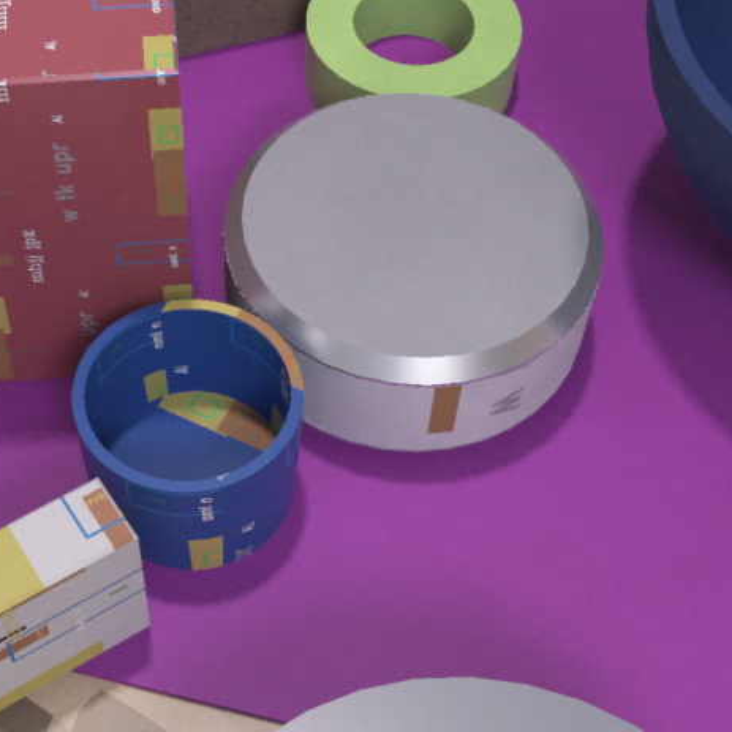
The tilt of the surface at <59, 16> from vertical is 90°.
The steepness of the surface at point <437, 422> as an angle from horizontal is 90°.
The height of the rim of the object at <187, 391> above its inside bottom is 3.0 cm.
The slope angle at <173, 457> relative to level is 0°.
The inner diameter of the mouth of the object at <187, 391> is 4.2 cm.
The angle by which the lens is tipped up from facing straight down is 35°.
